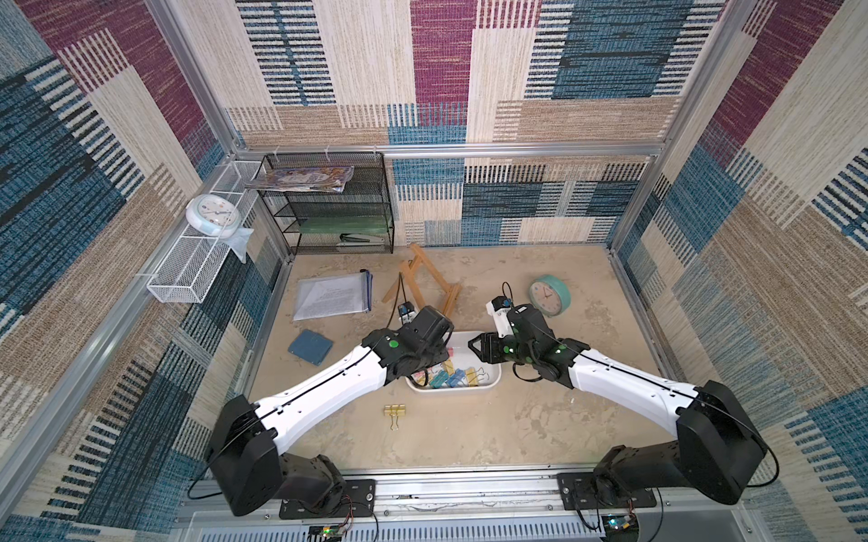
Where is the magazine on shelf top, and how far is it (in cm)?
(296, 179), 89.1 cm
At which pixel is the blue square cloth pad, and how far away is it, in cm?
(313, 347), 98.0 cm
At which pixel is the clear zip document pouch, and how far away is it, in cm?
(351, 293), 108.9 cm
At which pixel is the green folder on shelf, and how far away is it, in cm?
(361, 225), 98.5 cm
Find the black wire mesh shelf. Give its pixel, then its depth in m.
(350, 220), 1.151 m
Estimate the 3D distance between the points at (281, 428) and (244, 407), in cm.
5.7
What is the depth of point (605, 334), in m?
1.007
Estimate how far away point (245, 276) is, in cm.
101.3
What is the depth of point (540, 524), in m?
0.717
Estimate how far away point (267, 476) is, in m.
0.413
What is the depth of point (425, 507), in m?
0.737
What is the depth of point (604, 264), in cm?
119.5
